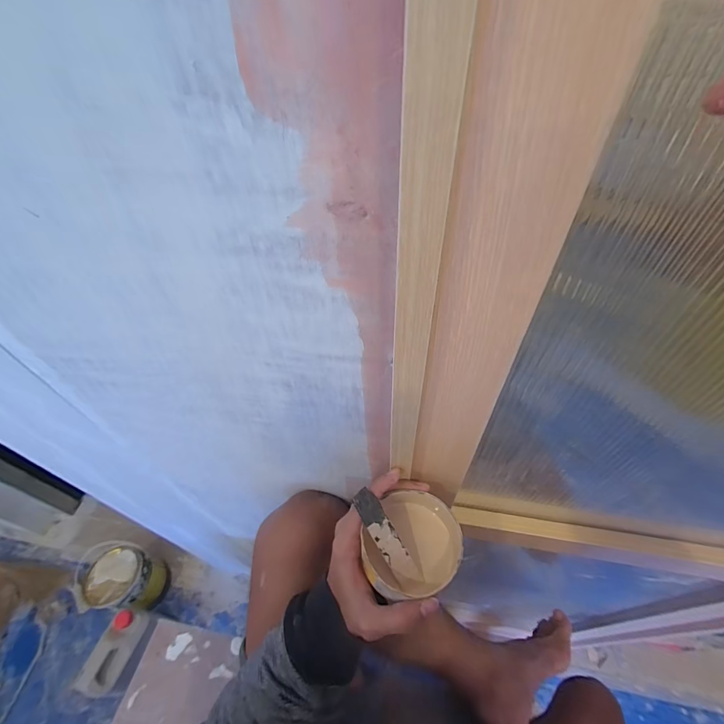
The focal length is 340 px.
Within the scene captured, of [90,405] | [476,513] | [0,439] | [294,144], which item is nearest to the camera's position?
[294,144]

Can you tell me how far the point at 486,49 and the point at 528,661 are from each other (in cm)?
74.3

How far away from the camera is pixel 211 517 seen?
634 millimetres

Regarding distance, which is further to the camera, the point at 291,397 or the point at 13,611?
the point at 13,611

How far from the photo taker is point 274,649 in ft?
1.07

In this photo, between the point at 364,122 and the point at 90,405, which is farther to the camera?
the point at 90,405

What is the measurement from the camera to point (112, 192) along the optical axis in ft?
0.60

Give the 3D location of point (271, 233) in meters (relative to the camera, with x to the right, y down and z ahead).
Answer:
(-0.048, -0.068, 0.182)

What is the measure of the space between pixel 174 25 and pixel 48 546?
176.6cm

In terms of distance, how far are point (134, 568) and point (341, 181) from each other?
50.96 inches

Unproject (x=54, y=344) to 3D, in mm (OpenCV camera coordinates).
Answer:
(-267, -15, 298)

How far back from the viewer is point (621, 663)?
105.7 cm

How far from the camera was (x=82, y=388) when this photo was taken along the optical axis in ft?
1.15

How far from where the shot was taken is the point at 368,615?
0.28 meters

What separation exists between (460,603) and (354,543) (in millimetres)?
951

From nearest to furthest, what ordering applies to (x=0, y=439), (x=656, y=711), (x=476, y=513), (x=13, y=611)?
(x=476, y=513) → (x=0, y=439) → (x=656, y=711) → (x=13, y=611)

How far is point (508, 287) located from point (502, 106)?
0.08 m

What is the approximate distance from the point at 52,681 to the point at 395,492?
138.6cm

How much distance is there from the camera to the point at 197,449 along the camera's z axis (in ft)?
1.42

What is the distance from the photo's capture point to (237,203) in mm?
173

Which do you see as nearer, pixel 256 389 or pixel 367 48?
pixel 367 48

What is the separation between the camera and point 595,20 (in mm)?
101

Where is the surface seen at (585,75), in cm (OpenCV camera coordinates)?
(7.2, -9.2, 11.0)
